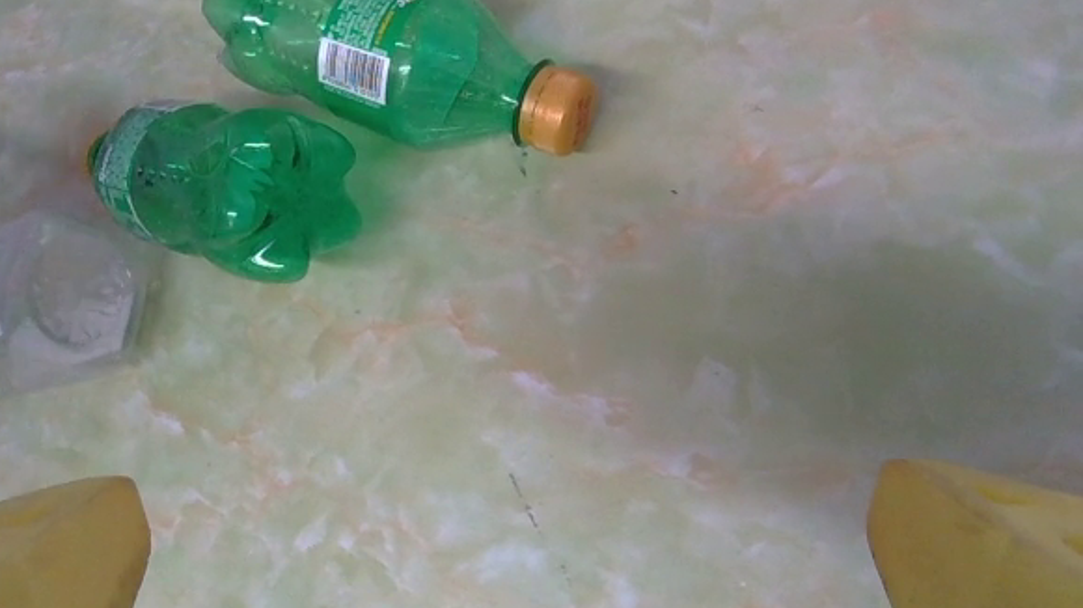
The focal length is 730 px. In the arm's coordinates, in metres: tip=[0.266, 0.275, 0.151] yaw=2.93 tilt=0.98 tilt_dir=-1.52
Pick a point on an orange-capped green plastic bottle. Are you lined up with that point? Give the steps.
Orange-capped green plastic bottle: at (405, 56)
Going straight down, the gripper lands at: (680, 560)
Error right in the image: about -0.062 m
Error up in the image: about 0.157 m
Image right, in the arm's axes = (cos(yaw), sin(yaw)) = (cos(2.93), sin(2.93)) = (-0.978, 0.210)
Image up, in the arm's axes = (-sin(yaw), cos(yaw)) = (-0.210, -0.978)
Move = error right * image right + error up * image up = -0.062 * (-0.978, 0.210) + 0.157 * (-0.210, -0.978) = (0.028, -0.167) m
Target = tip + move = (0.266, 0.275) + (0.028, -0.167) = (0.294, 0.108) m
Distance to move = sqrt(0.028^2 + (-0.167)^2) = 0.169 m
Lined up (within 0.02 m)? 0.169 >= 0.02, so no
